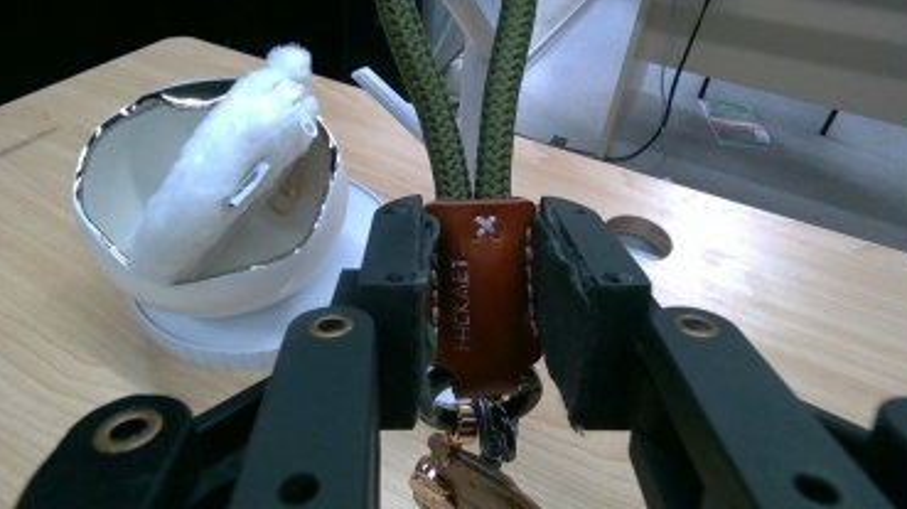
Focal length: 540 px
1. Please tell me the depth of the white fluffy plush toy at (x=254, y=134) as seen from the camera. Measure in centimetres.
22cm
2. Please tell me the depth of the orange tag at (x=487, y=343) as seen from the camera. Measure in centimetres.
10cm
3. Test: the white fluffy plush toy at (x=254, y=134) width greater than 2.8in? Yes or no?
no
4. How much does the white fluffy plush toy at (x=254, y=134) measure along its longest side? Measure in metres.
0.12m
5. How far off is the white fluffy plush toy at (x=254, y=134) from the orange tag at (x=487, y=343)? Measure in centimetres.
16cm
